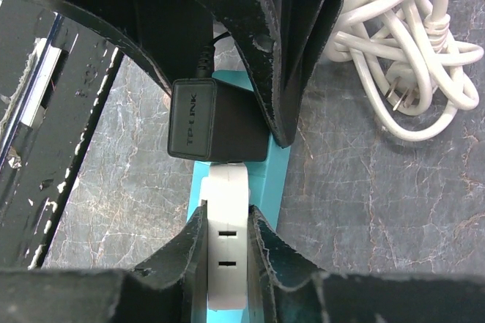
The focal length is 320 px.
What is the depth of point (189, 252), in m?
0.089
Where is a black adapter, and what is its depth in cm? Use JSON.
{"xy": [219, 132], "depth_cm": 13.3}
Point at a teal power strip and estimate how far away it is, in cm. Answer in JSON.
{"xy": [228, 321], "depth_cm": 18.5}
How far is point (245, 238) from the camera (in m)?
0.127
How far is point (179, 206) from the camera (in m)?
0.243
